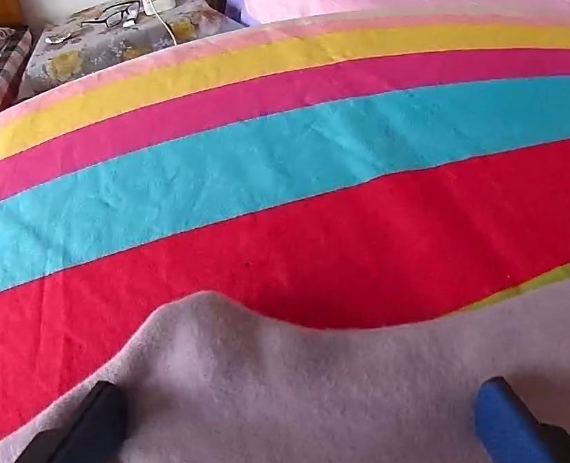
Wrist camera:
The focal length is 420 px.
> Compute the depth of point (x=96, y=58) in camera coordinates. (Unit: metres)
0.857 m
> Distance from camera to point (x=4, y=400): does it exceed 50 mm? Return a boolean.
True
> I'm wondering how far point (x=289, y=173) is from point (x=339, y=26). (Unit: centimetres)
15.5 cm
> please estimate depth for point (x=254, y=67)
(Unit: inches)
9.1 in
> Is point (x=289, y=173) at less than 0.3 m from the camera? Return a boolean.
True
